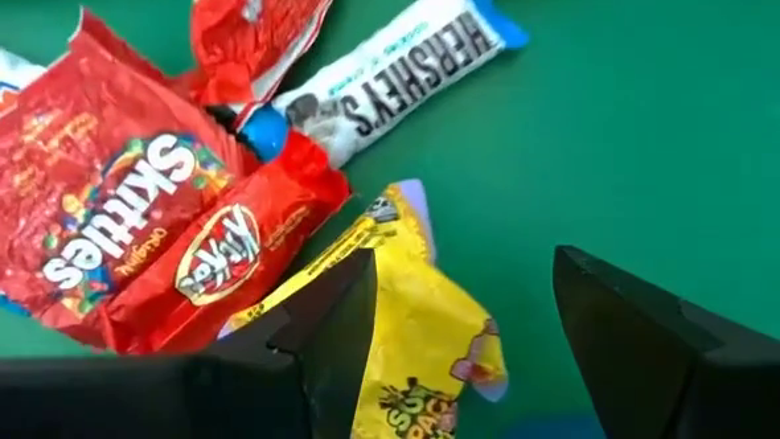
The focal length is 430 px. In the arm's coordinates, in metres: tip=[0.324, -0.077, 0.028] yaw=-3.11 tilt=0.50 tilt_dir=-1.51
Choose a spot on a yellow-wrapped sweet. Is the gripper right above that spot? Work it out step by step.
Yellow-wrapped sweet: at (410, 340)
Where the gripper would land: (455, 270)
Offset right in the image ~ -0.013 m
Offset up in the image ~ -0.017 m
Image right, in the arm's axes = (cos(yaw), sin(yaw)) = (cos(-3.11), sin(-3.11)) = (-1.000, -0.032)
Image up, in the arm's axes = (-sin(yaw), cos(yaw)) = (0.032, -1.000)
Move = offset right * image right + offset up * image up = -0.013 * (-1.000, -0.032) + (-0.017) * (0.032, -1.000) = (0.012, 0.017) m
New position = tip + move = (0.324, -0.077) + (0.012, 0.017) = (0.336, -0.060) m
Length of the move = sqrt(0.012**2 + 0.017**2) = 0.021 m
Lined up (within 0.02 m)? 0.021 >= 0.02, so no
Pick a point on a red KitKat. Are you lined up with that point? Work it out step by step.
Red KitKat: at (218, 261)
Where the gripper would land: (455, 270)
Offset right in the image ~ -0.069 m
Offset up in the image ~ 0.003 m
Image right, in the arm's axes = (cos(yaw), sin(yaw)) = (cos(-3.11), sin(-3.11)) = (-1.000, -0.032)
Image up, in the arm's axes = (-sin(yaw), cos(yaw)) = (0.032, -1.000)
Move = offset right * image right + offset up * image up = -0.069 * (-1.000, -0.032) + 0.003 * (0.032, -1.000) = (0.069, -0.001) m
New position = tip + move = (0.324, -0.077) + (0.069, -0.001) = (0.393, -0.078) m
Length of the move = sqrt(0.069**2 + (-0.001)**2) = 0.069 m
Lined up (within 0.02 m)? 0.069 >= 0.02, so no
